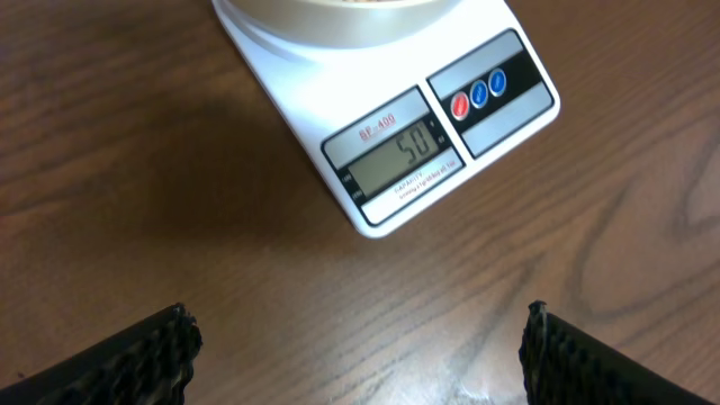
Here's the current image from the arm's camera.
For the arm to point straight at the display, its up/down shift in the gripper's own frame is 0.8 cm up.
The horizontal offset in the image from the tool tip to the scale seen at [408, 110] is 2.7 cm to the right.
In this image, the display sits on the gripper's right.
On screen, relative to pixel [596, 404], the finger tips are higher.
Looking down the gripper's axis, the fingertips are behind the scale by 13.8 cm.
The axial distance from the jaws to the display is 12.7 cm.
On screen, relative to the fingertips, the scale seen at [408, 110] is higher.
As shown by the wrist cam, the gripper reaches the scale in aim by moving up.
